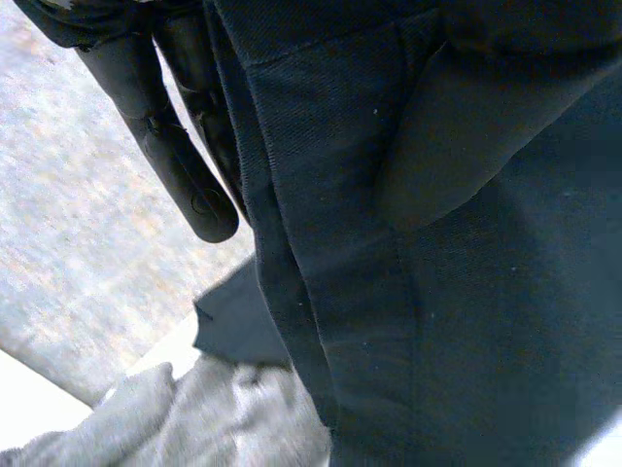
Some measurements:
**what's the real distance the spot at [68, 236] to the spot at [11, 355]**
about 17.9 cm

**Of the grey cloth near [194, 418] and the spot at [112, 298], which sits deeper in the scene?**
the spot at [112, 298]

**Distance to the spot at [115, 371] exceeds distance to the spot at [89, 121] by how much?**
about 8.7 cm

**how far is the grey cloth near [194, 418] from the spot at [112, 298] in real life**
about 34.5 cm

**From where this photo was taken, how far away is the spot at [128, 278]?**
about 56.4 cm

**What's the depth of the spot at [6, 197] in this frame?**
about 49.1 cm

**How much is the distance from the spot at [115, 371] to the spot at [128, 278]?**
about 15.2 cm

